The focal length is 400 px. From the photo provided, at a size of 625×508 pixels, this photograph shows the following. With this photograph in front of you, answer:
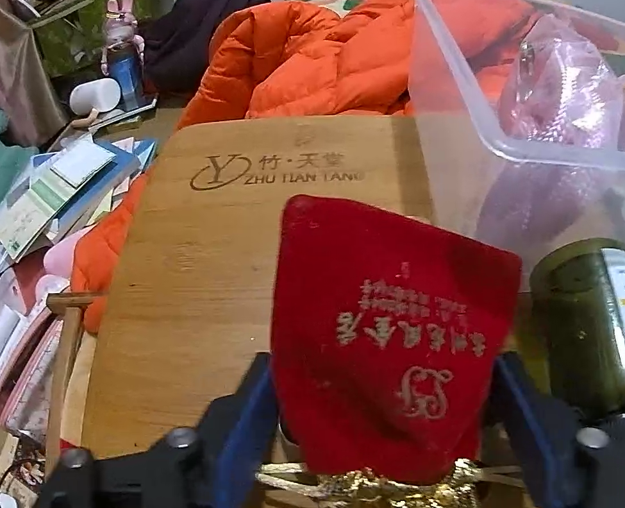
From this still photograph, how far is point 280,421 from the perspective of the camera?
4.47 inches

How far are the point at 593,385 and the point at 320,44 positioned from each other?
0.333 metres

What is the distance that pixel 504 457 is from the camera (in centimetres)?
10.3

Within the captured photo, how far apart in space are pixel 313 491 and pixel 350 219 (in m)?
0.077

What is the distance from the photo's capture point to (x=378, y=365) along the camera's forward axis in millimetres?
93

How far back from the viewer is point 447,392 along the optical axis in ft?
0.303

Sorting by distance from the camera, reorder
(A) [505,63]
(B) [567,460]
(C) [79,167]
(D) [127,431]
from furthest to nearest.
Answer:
(C) [79,167] > (A) [505,63] > (D) [127,431] > (B) [567,460]

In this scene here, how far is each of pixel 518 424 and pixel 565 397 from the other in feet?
0.101

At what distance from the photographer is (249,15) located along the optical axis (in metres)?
0.334

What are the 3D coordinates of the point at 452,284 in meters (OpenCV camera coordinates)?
(0.037, 0.008, 0.098)

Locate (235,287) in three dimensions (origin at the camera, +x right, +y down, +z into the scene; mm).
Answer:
(-30, 13, 152)

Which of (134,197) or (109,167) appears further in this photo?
(109,167)

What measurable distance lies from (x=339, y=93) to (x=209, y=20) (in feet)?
2.239

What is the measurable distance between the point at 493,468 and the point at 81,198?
65.8 centimetres

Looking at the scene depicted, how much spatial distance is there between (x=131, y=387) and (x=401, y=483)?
0.100 meters

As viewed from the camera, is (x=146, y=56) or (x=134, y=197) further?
(x=146, y=56)

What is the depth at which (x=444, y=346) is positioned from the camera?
9.4 cm

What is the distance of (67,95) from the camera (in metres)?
1.370

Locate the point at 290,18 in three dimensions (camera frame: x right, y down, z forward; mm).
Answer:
(-33, -235, 346)

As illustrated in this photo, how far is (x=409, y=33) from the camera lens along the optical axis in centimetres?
25.9

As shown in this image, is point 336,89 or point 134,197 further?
point 134,197

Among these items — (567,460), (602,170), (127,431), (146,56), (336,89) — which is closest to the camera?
(567,460)

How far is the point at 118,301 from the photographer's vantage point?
0.503 ft
